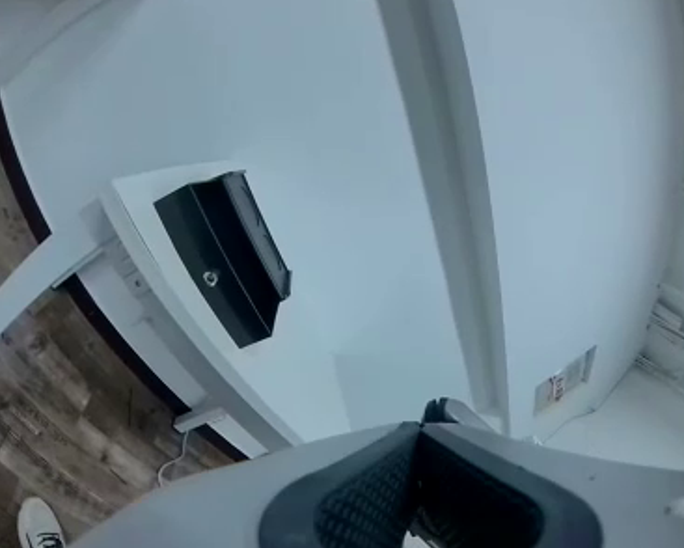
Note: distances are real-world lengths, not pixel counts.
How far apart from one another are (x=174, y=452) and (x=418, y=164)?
4.266 feet

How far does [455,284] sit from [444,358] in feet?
1.177

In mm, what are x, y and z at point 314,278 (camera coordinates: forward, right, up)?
(895, -88, -14)

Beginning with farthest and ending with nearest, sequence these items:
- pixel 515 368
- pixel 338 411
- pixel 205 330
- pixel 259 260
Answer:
pixel 515 368, pixel 338 411, pixel 259 260, pixel 205 330

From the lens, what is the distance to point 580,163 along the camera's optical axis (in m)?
0.769

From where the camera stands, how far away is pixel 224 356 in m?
0.354

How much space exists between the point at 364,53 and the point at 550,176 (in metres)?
0.713

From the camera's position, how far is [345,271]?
90.6 centimetres

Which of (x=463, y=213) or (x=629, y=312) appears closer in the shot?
(x=463, y=213)

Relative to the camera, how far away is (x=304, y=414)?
0.507 meters

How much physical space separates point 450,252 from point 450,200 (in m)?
0.188

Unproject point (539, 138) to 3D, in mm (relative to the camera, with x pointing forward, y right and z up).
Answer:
(708, 603, 451)

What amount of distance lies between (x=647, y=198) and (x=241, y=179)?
1843mm

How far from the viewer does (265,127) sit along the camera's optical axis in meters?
0.748

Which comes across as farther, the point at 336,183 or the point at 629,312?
the point at 629,312

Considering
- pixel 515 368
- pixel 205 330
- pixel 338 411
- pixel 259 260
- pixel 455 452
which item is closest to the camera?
pixel 455 452

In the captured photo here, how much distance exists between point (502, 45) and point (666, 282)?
2.140 m

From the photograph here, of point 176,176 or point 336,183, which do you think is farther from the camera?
point 336,183

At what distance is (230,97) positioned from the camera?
2.332ft

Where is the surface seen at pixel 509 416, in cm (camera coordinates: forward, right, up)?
(122.3, 87.6, -78.2)

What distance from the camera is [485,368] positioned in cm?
120.9

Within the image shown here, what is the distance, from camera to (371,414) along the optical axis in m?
1.158

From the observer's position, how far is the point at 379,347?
103.4 cm
